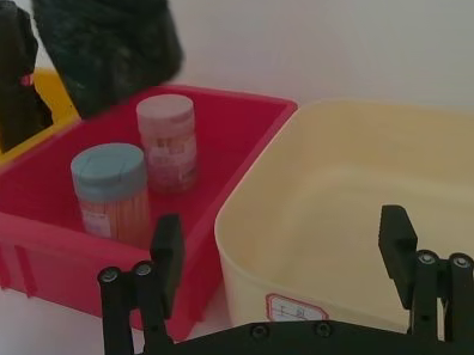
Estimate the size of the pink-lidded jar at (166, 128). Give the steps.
Physical size: about 8.7 cm
Endpoints: (164, 94), (170, 191)
Apparent size = sqrt((170 - 164)^2 + (191 - 94)^2) = 97 px
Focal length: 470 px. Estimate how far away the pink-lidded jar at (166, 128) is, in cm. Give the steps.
Distance = focal length * physical size / apparent size = 470 * 8.7 / 97 = 42.2 cm
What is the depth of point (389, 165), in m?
0.451
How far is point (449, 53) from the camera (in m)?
0.446
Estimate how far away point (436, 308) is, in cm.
13.4
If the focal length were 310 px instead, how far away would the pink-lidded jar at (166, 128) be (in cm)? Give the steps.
Distance = focal length * physical size / apparent size = 310 * 8.7 / 97 = 27.8 cm
